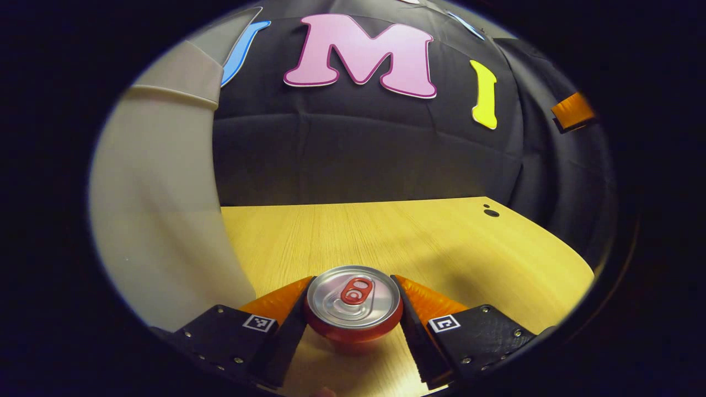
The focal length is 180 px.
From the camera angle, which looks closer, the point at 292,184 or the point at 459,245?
the point at 459,245

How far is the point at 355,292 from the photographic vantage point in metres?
0.10

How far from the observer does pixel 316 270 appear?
9.41 inches

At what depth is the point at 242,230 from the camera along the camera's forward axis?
0.32 meters

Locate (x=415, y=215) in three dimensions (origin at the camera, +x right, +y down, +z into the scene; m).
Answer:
(0.155, 0.039, 0.415)

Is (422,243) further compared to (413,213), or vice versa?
(413,213)

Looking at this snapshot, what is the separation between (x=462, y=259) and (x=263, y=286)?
1.063ft

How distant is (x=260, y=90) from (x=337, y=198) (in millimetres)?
359

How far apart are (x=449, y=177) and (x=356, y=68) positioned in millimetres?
425

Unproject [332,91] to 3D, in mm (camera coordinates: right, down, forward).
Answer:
(-41, -267, 304)

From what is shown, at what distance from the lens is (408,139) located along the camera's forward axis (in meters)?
0.39

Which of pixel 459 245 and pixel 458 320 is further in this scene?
pixel 459 245

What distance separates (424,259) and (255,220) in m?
0.36

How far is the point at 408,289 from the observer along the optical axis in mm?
115

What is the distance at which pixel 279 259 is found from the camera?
25.3 cm

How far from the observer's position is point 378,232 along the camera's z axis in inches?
13.69

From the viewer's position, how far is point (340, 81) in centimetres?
29.4

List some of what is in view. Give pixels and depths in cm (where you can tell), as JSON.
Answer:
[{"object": "desk", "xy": [386, 237], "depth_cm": 32.9}, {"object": "can", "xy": [354, 302], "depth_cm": 9.4}, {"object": "grey bin", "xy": [160, 209]}]
